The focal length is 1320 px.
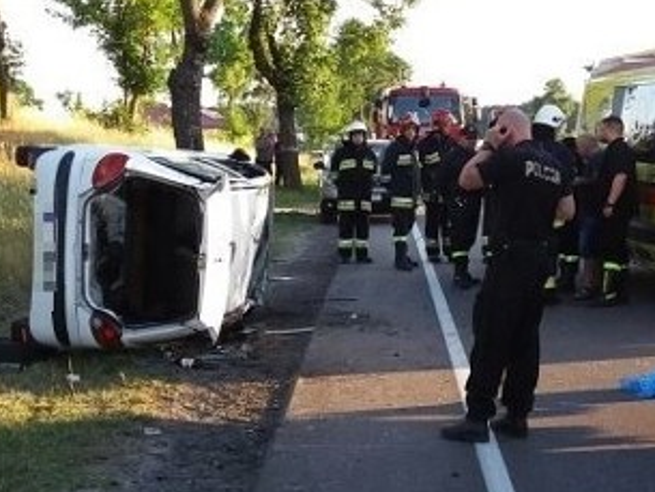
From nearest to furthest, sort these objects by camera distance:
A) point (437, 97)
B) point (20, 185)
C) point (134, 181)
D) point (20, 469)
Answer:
point (20, 469) → point (134, 181) → point (20, 185) → point (437, 97)

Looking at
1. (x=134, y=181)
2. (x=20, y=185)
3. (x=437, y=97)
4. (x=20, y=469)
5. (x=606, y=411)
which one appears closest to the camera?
(x=20, y=469)

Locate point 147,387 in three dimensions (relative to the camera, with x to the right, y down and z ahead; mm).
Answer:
(-1189, 941, 8938)

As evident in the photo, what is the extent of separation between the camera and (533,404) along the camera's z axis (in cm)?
811

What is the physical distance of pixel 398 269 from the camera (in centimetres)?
1649

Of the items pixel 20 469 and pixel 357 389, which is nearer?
pixel 20 469

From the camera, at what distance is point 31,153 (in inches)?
367

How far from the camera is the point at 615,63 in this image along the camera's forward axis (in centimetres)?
1502

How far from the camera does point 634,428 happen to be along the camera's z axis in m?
7.60

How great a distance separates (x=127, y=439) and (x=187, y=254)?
286cm

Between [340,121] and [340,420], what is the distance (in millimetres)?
62143

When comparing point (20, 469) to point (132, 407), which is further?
point (132, 407)

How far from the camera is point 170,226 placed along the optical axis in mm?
10569

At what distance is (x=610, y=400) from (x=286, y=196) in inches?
954

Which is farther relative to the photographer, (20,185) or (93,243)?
(20,185)

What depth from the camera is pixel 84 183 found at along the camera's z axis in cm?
866

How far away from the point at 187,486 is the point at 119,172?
2.67 m

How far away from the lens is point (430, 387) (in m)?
9.00

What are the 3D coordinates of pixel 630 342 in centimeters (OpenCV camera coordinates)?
(248, 80, 1064)

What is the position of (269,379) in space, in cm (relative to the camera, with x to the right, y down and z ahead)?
(-41, 95, 953)

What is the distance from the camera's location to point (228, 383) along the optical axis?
935 centimetres

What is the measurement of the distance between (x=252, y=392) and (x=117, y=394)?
3.10 ft

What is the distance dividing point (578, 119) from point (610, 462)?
1081 centimetres
